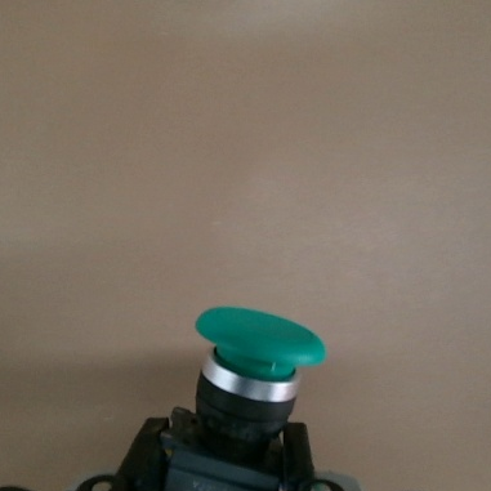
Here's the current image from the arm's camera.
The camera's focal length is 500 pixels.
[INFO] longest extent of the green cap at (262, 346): 1.5 inches
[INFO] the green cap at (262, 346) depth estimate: 5.6 inches
